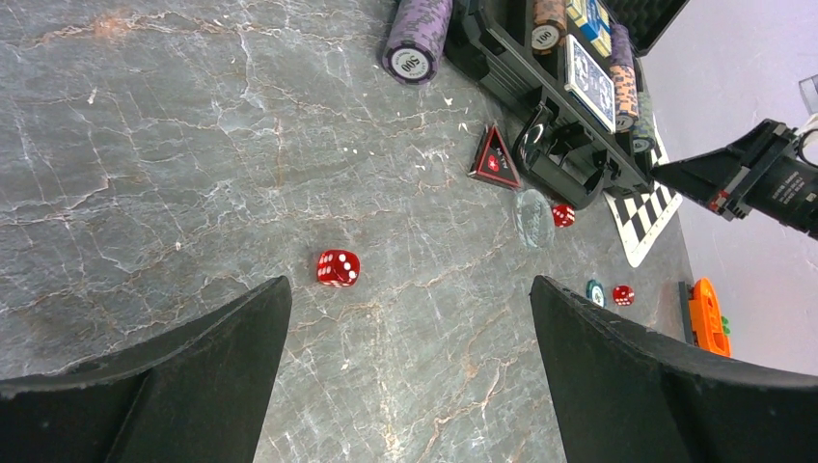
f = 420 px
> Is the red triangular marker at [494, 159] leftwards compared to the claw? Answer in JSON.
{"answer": false}
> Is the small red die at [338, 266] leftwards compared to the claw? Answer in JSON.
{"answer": true}
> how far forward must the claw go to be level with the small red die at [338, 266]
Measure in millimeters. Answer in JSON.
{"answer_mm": 49}
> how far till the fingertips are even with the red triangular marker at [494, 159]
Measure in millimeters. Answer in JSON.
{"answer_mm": 199}
